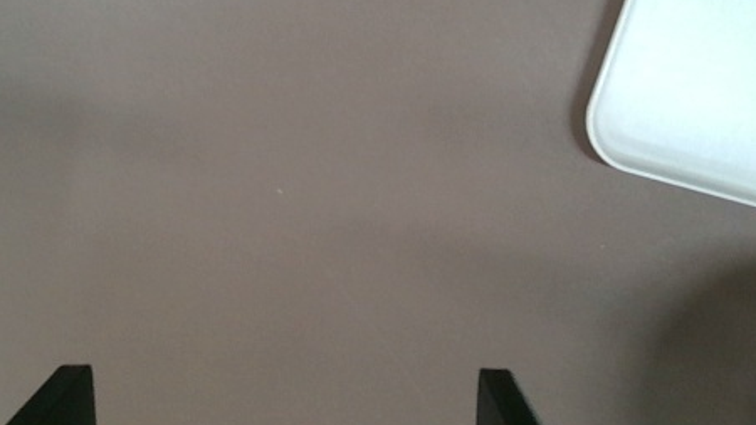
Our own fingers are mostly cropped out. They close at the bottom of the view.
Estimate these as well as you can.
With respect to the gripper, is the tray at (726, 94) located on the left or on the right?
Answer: Right.
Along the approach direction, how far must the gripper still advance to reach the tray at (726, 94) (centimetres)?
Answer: 24 cm.
